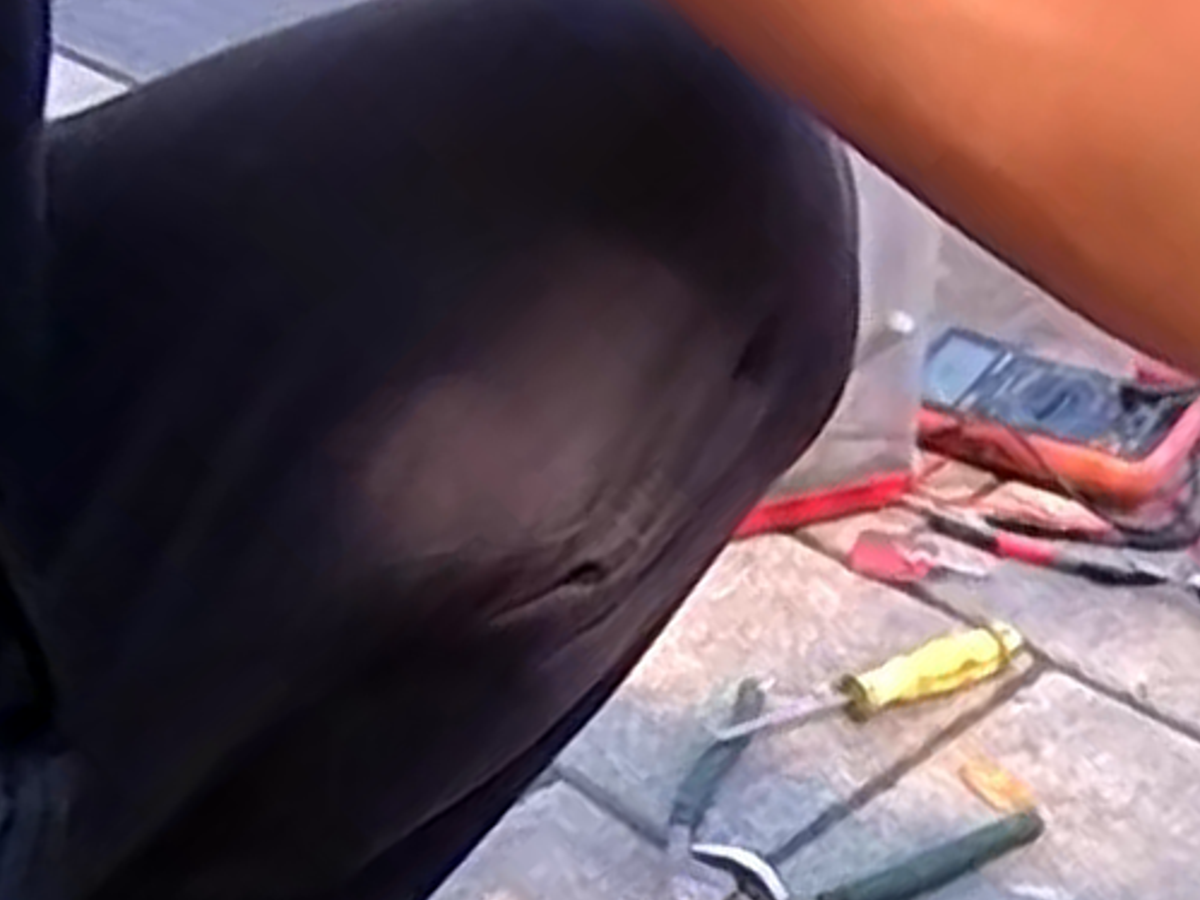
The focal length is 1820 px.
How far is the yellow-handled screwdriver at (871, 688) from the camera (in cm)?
91.5
